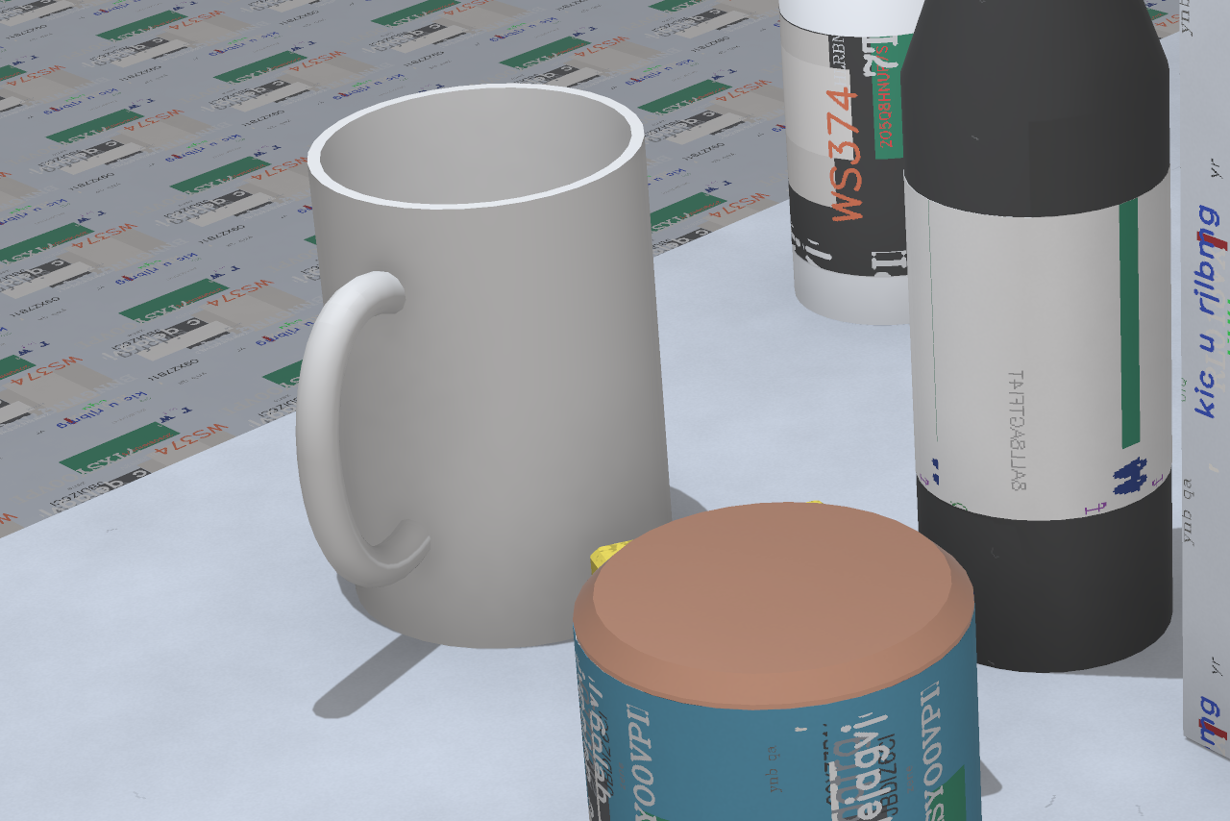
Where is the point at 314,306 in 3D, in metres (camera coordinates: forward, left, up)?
(2.898, 0.234, 0.081)

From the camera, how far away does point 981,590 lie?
0.86 meters

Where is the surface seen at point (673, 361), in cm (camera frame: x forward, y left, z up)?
(103.6, -1.6, 1.4)

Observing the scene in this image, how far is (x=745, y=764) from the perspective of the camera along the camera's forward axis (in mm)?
658

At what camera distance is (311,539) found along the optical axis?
95.3 centimetres

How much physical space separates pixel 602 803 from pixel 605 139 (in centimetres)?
25.8

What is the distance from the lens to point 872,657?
2.155ft

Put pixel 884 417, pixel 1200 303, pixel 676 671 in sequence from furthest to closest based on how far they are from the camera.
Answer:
pixel 884 417, pixel 1200 303, pixel 676 671

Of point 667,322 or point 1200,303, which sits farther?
point 667,322

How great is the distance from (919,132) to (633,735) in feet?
0.69

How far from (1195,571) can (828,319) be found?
0.844 ft

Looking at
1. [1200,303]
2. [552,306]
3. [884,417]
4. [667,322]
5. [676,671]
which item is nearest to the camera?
[676,671]

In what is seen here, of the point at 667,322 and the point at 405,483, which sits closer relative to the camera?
the point at 405,483

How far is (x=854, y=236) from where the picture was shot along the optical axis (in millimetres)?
1038

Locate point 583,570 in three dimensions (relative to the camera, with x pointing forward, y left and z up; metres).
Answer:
(0.891, 0.007, -0.038)

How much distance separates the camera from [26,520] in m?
2.60

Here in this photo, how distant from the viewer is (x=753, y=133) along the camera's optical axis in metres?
3.16

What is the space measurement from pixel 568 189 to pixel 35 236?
7.435 feet

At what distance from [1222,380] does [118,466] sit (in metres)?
1.94

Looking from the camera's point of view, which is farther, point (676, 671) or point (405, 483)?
point (405, 483)

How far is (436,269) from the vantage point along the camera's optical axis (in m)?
0.85

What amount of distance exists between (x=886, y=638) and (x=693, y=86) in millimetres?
2634

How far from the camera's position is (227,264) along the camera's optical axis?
9.793 feet
